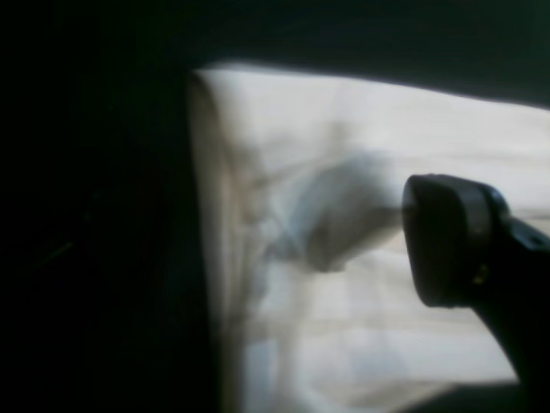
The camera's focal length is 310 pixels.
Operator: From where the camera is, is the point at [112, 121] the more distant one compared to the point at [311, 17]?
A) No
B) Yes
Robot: A
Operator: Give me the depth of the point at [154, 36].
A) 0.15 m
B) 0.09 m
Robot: A
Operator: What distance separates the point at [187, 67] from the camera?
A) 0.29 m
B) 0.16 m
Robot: B
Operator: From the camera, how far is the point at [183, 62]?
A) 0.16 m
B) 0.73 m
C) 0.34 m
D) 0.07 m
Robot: A
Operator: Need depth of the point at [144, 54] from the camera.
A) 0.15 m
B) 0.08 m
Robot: A
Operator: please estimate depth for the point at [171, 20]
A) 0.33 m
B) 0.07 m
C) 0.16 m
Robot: C
